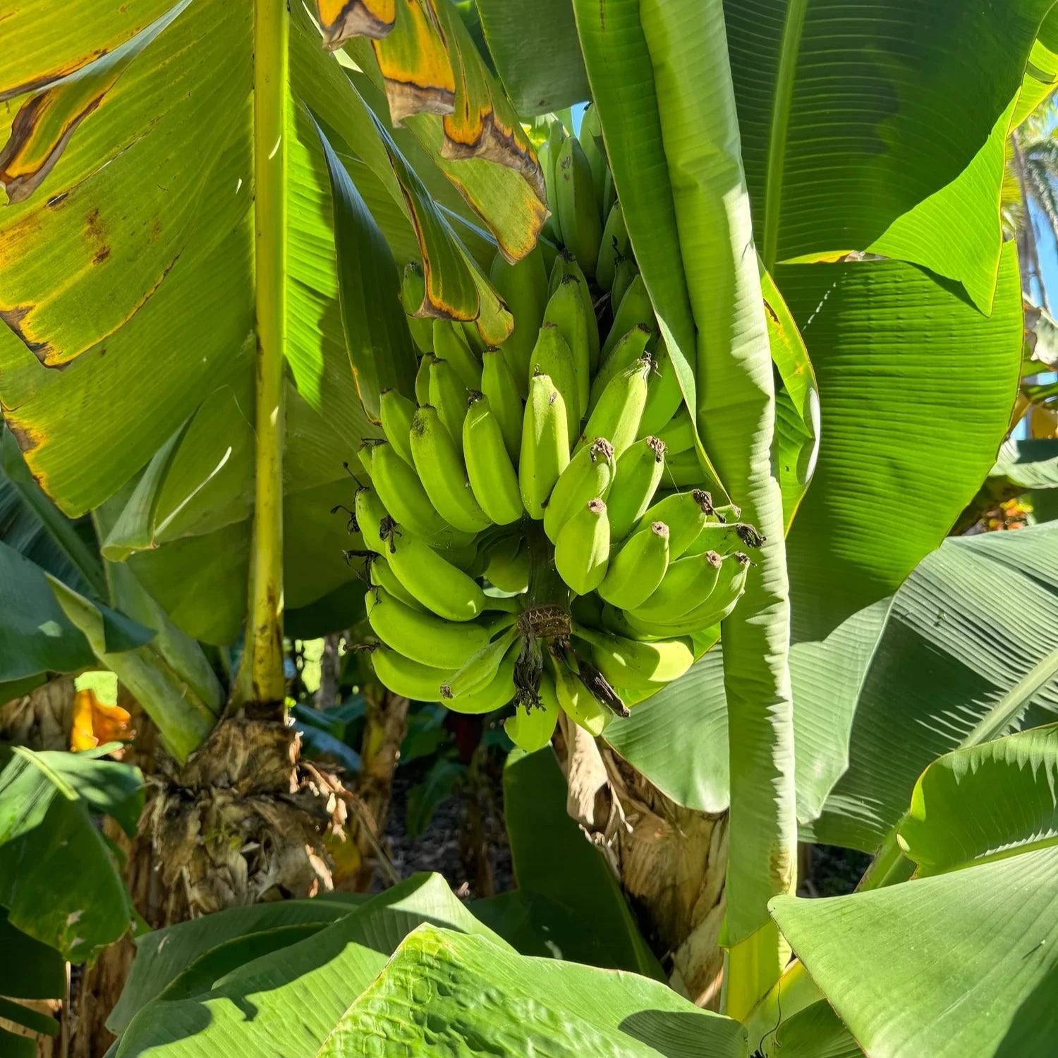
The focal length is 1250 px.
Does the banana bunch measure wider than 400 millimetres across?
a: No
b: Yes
a
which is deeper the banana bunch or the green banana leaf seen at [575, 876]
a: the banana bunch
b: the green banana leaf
b
